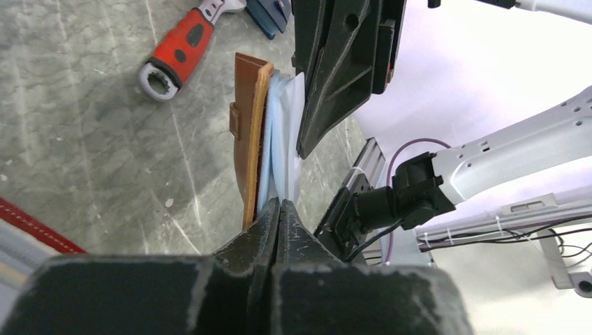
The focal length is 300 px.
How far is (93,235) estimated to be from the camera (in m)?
0.185

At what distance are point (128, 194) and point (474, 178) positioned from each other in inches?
14.91

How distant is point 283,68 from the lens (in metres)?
0.465

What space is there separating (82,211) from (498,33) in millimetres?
693

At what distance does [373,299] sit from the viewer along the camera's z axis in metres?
0.031

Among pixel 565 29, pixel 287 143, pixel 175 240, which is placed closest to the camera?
pixel 287 143

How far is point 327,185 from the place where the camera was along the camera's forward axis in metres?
0.462

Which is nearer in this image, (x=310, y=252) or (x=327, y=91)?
(x=310, y=252)

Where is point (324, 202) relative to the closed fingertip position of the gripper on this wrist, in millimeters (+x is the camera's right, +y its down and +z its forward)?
(48, 30, 287)

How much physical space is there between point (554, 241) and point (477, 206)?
162 millimetres

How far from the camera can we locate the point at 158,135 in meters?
0.245

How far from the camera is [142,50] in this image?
0.846ft

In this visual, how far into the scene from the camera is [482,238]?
2.266ft

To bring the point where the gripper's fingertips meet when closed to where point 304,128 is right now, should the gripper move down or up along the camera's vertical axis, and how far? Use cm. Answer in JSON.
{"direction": "up", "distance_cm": 4.1}

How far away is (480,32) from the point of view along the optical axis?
56.7 cm

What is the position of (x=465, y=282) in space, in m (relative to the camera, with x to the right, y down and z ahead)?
(0.558, 0.369, 0.975)

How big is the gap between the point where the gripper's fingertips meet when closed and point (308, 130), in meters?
0.050

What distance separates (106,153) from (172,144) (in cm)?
5.5

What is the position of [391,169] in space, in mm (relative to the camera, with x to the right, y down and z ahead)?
(217, 0, 680)

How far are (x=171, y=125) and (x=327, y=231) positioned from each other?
24.7cm

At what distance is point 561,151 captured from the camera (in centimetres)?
32.6

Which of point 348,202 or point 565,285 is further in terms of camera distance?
point 565,285

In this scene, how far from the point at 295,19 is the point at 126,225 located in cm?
17.3

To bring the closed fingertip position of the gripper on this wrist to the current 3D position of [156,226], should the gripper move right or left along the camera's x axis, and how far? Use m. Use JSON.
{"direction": "left", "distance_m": 0.095}

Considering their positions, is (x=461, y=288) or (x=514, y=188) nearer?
(x=514, y=188)

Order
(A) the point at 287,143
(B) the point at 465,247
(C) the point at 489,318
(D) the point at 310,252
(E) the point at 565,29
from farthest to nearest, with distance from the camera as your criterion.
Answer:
(C) the point at 489,318 > (B) the point at 465,247 > (E) the point at 565,29 > (A) the point at 287,143 > (D) the point at 310,252

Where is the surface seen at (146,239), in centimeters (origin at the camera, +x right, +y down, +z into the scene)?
(-10.4, 4.9, 21.0)
